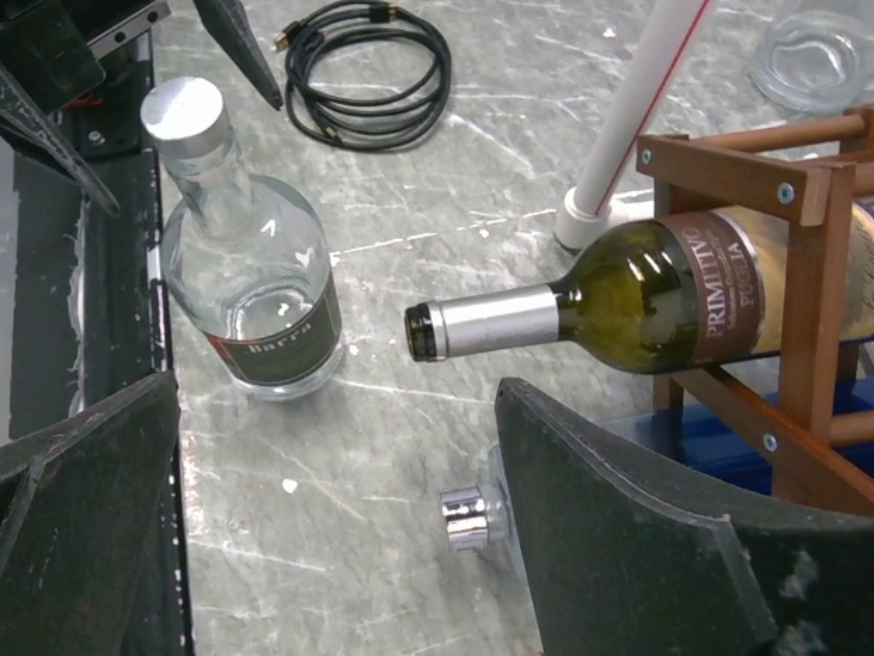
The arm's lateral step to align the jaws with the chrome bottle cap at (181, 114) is 6 cm left.
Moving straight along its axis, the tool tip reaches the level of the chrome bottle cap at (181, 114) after 13 cm.
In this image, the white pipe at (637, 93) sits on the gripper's right.
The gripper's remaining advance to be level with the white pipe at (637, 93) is 22 cm.
